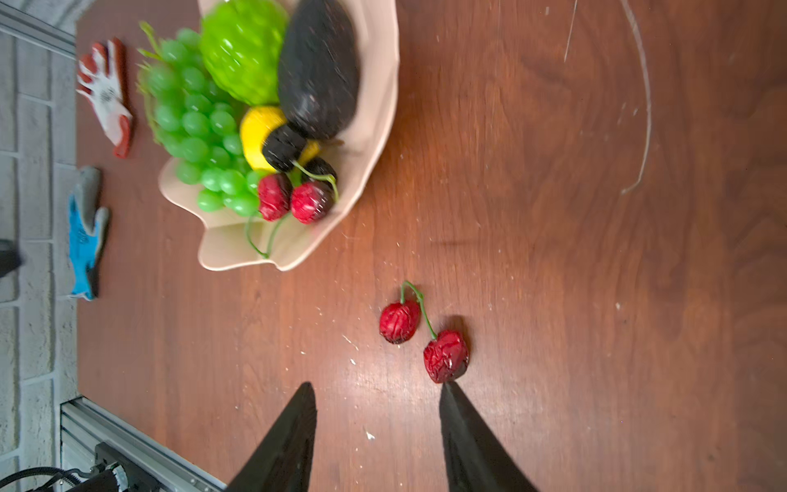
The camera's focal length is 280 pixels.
If the gripper slid straight sideways into the bumpy lime-green ball at (244, 28), which side of the bumpy lime-green ball at (244, 28), as the camera sees it, would not take the hit, right or left?
left

If the red cherry at (400, 318) and the bumpy lime-green ball at (244, 28) exchange spots in this image, where does the bumpy lime-green ball at (244, 28) sit relative to the red cherry at (400, 318), left or right?
right

Would panning the wrist camera slightly right bring the fruit bowl at (225, 250) nearer the image centre?
no

